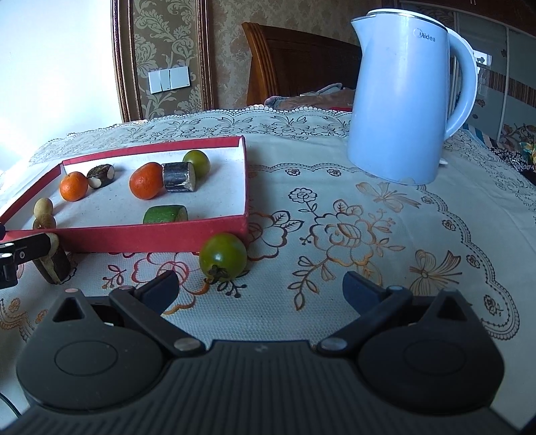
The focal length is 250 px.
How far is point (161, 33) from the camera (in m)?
0.721
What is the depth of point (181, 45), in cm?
79.9
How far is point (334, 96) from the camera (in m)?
1.223
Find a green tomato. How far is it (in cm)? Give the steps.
Location: (224, 256)
Edges: (205, 274), (241, 240)
Span in the image = sqrt((241 - 205)**2 + (274 - 240)**2) = 50 px
True span ~ 3.3 cm
Depth = focal length * true span / span in the image = 250 * 3.3 / 50 = 16.5 cm
